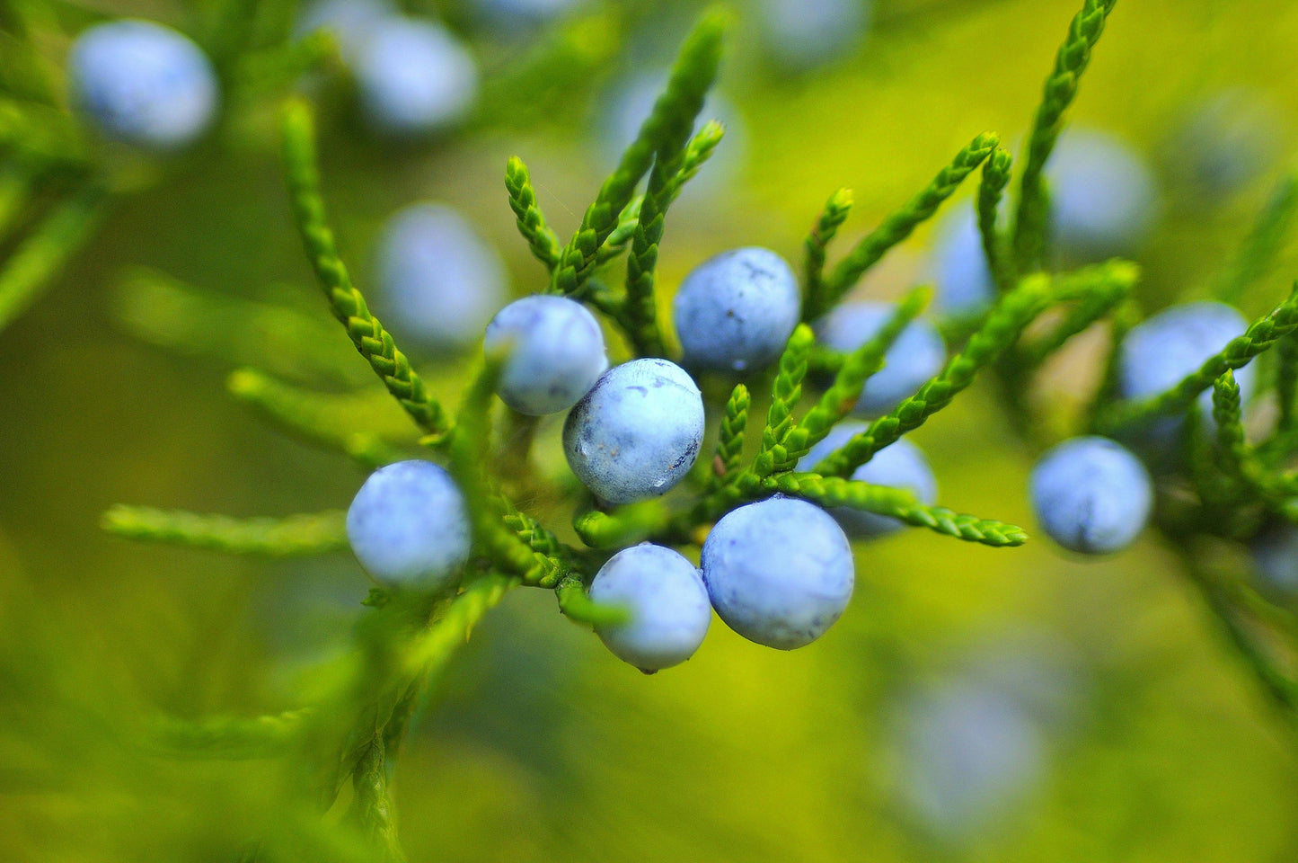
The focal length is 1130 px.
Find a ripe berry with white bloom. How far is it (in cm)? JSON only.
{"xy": [778, 571], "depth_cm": 4.2}
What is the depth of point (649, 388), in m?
0.045
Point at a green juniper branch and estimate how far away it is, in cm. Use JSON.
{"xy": [340, 277], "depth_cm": 4.2}
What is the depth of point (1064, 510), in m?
0.054
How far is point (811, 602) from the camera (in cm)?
4.2
